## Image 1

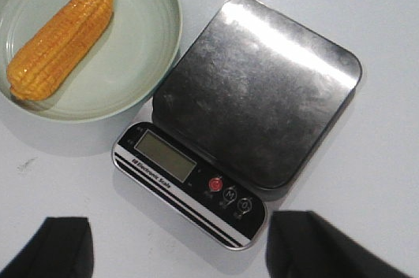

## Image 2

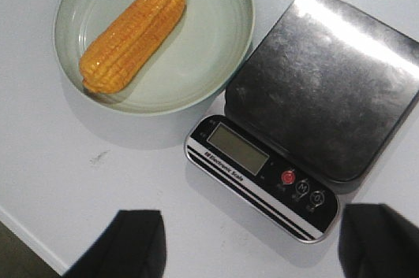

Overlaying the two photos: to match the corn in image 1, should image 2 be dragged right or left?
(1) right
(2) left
(2)
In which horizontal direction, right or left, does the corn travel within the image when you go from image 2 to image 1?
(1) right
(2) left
(2)
